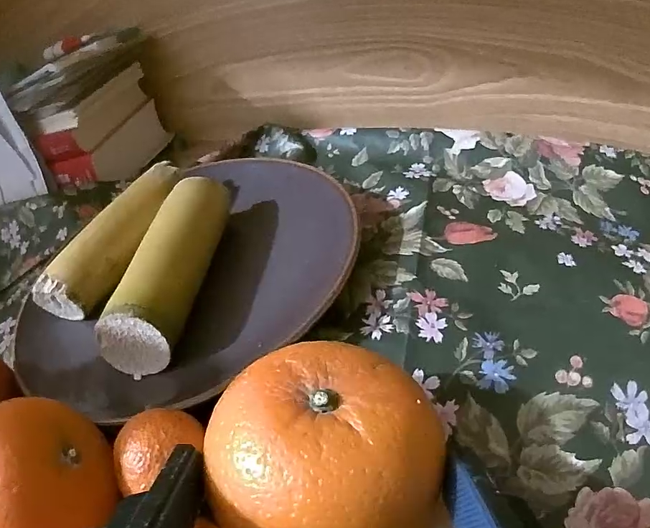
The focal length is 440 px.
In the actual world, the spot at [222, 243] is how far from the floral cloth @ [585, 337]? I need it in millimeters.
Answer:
188
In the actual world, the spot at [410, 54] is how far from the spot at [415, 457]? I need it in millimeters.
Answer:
289
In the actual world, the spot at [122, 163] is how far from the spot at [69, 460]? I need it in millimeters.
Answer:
311
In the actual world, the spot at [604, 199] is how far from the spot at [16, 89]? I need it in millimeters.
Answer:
451
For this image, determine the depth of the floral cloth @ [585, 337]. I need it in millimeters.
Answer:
158
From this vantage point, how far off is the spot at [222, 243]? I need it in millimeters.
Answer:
242
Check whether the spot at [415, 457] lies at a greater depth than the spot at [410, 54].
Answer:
No
